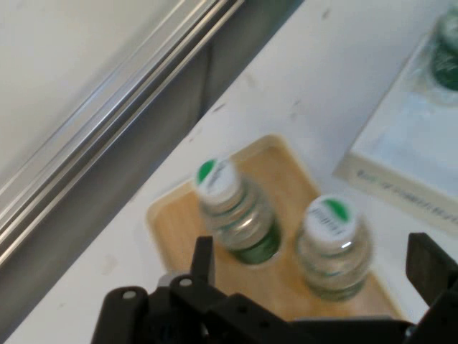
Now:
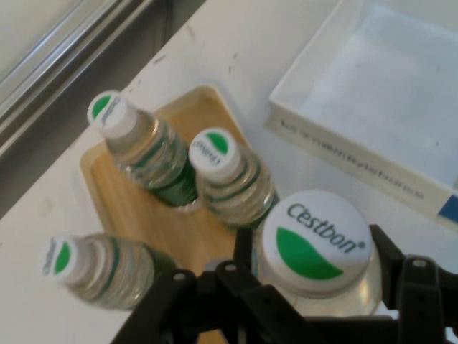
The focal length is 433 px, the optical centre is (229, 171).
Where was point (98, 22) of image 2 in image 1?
[152, 71]
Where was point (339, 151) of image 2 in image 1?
[427, 204]
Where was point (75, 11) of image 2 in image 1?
[127, 61]
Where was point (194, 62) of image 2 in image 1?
[255, 109]
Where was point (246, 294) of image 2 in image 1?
on the gripper
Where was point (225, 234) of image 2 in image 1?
[302, 292]
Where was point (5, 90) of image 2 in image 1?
[60, 140]
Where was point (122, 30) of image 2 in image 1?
[172, 77]
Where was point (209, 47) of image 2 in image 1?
[268, 94]
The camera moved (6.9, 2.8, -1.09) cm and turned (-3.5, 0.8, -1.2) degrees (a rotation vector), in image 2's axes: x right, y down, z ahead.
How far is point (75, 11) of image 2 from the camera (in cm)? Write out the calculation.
In image 1: (127, 61)
Lens distortion: small
Without the rotation = (127, 61) rotated by (3.5, -0.8, 1.2) degrees = (121, 30)
Shift in x = 121 − 75 = 46 px
Pixels from centre = 121 − 229 = -108 px
Depth = (focal length × move right − pixels from centre × move ahead) / shift = (433 × 6.9 − (-108) × (-1.09)) / 46 = (2987.7 − 117.72) / 46 = 2869.98 / 46 = 62.4 cm
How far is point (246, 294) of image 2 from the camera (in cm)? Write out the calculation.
In image 1: it moves with the camera, so can't triangulate
Estimated depth ≈ 11.2 cm
